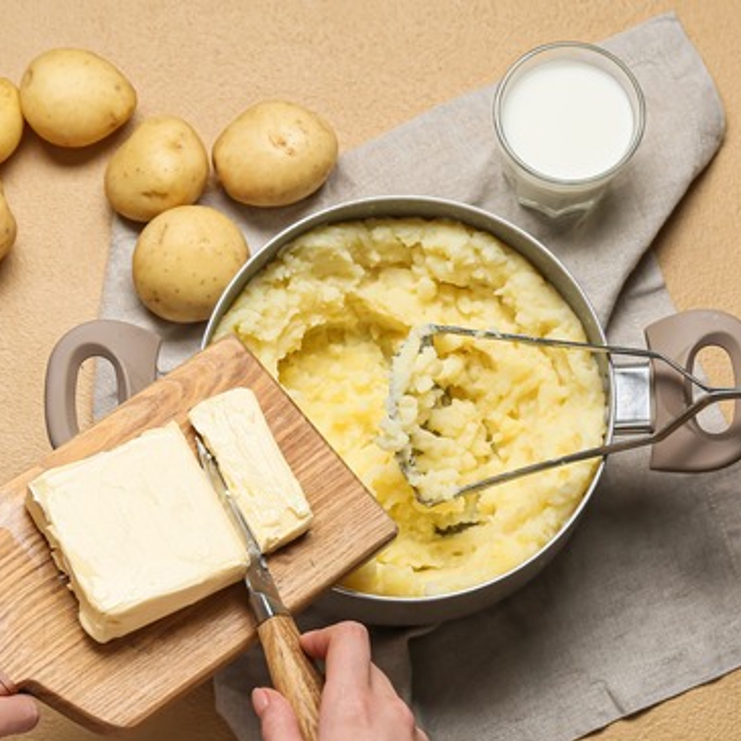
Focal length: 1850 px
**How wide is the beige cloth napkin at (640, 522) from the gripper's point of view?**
Approx. 36.7 cm

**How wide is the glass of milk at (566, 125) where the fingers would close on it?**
Approx. 8.0 cm

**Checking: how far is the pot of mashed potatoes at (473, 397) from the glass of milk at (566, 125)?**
Approx. 16.1 cm

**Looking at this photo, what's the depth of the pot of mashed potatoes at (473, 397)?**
Approx. 97.1 cm

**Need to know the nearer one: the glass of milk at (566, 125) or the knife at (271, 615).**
The knife

